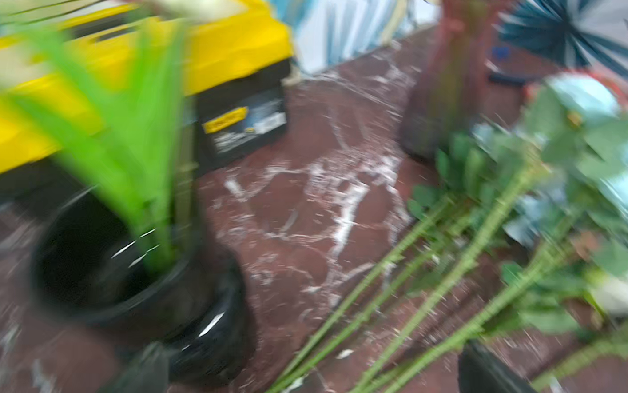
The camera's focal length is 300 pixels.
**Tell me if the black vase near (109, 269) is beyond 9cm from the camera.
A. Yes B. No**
A.

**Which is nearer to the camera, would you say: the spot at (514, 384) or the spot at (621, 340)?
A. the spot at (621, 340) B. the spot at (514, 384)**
B.

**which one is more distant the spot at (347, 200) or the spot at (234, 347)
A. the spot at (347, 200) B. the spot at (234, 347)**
A.

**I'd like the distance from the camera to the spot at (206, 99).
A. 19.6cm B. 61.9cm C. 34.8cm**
C.

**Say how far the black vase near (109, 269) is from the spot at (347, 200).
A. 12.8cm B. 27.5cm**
B.

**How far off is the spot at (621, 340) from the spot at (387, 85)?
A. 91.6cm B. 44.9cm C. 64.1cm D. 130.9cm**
B.

